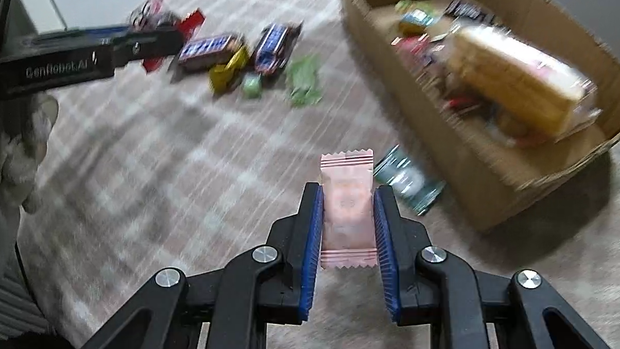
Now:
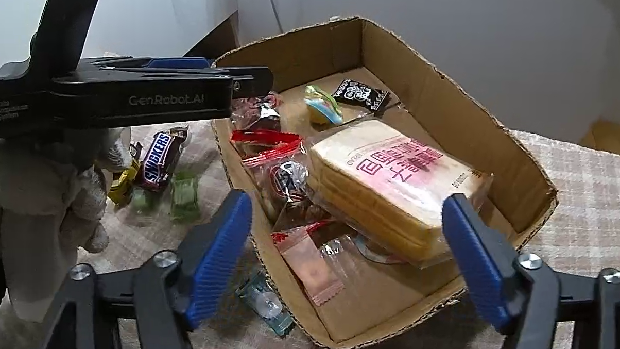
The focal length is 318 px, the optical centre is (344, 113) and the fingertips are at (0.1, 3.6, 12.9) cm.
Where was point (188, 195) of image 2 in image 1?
[310, 80]
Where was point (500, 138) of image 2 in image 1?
[597, 53]
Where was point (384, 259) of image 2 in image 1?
[514, 141]
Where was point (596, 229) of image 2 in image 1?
out of view
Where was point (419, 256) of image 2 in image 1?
[553, 130]
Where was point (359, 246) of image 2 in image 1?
[491, 129]
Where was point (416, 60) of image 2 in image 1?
out of view
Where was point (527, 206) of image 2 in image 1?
[619, 112]
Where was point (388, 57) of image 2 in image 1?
out of view
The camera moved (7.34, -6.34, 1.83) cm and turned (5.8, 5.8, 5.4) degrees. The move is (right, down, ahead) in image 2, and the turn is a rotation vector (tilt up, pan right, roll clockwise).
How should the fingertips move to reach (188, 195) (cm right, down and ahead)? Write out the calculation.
In image 1: (310, 80)
Lens distortion: too large to triangulate
Estimated depth ≈ 23.5 cm
Right of the camera ≈ -12.9 cm
Down from the camera ≈ 6.8 cm
From the fingertips = (right, down, depth) - fingertips = (-12.9, 6.8, 23.5) - (0.1, 3.6, 12.9) = (-13.0, 3.2, 10.6) cm
Between the fingers? no
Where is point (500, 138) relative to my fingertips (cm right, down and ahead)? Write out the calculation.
In image 1: (597, 53)
Lens distortion: too large to triangulate
Estimated depth ≈ 19.9 cm
Right of the camera ≈ 10.7 cm
Down from the camera ≈ 1.7 cm
From the fingertips = (right, down, depth) - fingertips = (10.7, 1.7, 19.9) - (0.1, 3.6, 12.9) = (10.6, -1.9, 7.0) cm
Between the fingers? no
